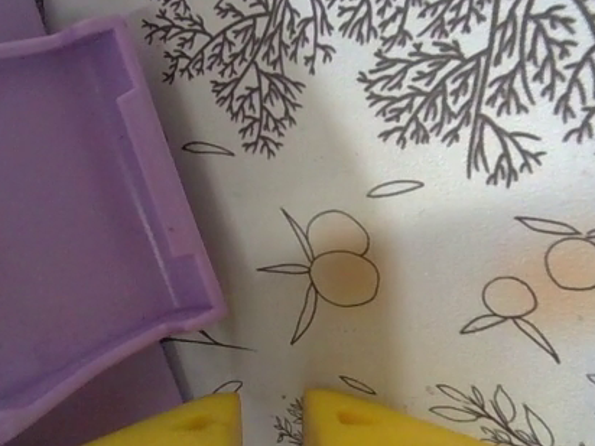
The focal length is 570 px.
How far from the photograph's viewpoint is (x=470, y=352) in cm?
7.7

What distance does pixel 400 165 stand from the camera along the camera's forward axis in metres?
0.07

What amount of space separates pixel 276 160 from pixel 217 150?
1.1 centimetres

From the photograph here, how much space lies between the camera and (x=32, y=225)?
71mm

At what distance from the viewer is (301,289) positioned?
0.288 ft

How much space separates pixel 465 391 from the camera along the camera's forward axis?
0.08 metres

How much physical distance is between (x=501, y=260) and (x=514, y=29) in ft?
0.09

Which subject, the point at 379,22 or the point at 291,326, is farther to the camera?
the point at 291,326

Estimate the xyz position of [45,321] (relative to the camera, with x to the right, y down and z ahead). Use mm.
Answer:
(-32, 13, 70)

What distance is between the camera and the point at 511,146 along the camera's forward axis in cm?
6.6

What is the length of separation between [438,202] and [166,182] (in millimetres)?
39

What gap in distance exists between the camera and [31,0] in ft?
0.30

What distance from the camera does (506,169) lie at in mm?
67

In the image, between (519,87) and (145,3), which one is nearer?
(519,87)

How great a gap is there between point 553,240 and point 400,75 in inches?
1.04

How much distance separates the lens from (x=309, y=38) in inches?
2.90

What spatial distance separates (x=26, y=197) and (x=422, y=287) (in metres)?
0.05

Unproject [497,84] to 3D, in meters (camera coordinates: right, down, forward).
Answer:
(0.023, -0.016, 0.065)

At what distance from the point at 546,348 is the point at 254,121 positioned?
49 mm

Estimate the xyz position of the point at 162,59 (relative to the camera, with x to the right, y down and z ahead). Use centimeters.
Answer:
(-2.1, -2.6, 8.7)
